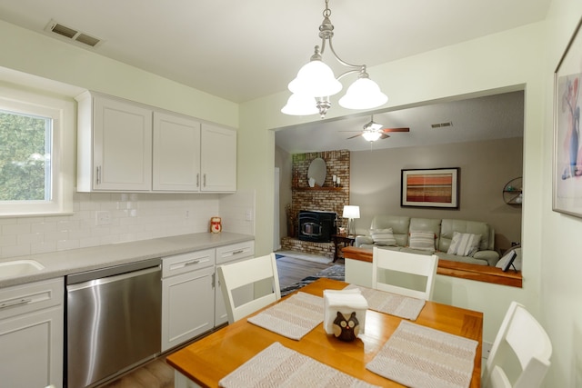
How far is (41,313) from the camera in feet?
5.49

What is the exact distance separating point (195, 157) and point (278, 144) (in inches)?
158

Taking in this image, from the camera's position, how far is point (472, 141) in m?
4.95

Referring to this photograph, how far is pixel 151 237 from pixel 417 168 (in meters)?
4.83

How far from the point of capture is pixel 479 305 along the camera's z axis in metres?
1.90

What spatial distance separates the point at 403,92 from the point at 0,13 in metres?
2.65

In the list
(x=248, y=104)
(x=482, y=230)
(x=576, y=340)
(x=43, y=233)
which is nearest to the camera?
(x=576, y=340)

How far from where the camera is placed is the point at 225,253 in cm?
278

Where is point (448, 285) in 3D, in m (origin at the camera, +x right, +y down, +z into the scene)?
(1.15, 0.67, 2.03)

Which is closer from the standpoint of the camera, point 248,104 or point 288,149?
point 248,104

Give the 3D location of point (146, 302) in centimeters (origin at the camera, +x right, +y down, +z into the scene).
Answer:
(-112, 84, 216)

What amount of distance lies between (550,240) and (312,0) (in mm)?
1785

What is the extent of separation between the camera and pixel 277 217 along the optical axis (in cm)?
686

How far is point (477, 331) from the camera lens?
1220 millimetres

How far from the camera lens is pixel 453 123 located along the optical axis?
14.9ft

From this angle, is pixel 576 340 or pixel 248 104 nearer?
pixel 576 340

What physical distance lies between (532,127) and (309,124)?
5.57 feet

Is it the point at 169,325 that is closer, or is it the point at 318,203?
the point at 169,325

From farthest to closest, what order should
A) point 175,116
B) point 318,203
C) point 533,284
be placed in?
1. point 318,203
2. point 175,116
3. point 533,284

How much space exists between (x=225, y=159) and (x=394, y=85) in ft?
6.22

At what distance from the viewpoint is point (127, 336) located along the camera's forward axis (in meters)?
2.06

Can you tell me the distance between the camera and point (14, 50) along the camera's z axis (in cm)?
178

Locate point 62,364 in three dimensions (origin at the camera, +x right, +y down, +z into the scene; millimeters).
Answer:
(-1450, 1084, 1767)
